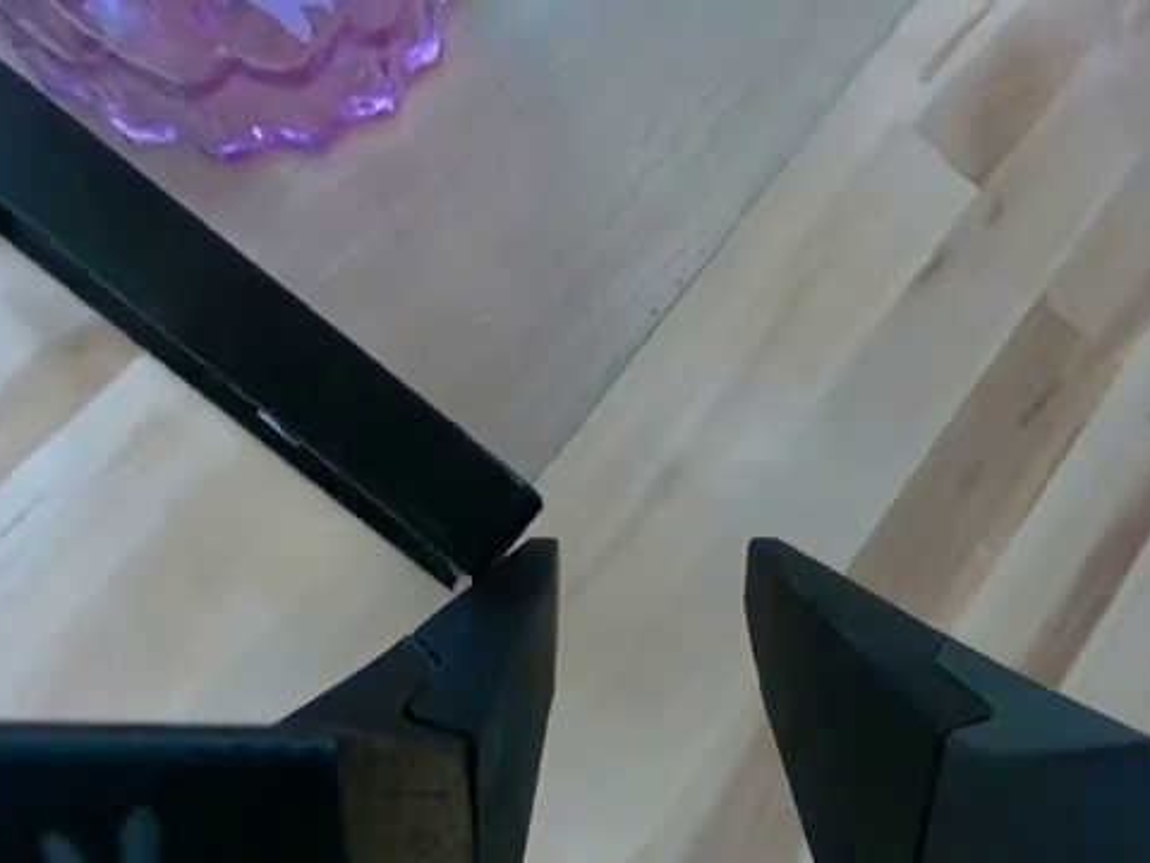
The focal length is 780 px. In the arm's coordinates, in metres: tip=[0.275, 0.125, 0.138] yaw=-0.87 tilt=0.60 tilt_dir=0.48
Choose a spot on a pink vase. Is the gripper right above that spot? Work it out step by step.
Pink vase: pixel (228, 75)
Going straight down, the gripper lands at: (559, 605)
Error right in the picture ≈ -0.118 m
Error up in the picture ≈ 0.179 m
Picture right, in the arm's axes = (cos(yaw), sin(yaw)) = (cos(-0.87), sin(-0.87)) = (0.645, -0.764)
Picture up, in the arm's axes = (-sin(yaw), cos(yaw)) = (0.764, 0.645)
Move = error right * picture right + error up * picture up = -0.118 * (0.645, -0.764) + 0.179 * (0.764, 0.645) = (0.061, 0.206) m
Target = tip + move = (0.275, 0.125) + (0.061, 0.206) = (0.336, 0.331) m
Distance to move = sqrt(0.061^2 + 0.206^2) = 0.215 m
Lined up (within 0.02 m)? 0.215 >= 0.02, so no
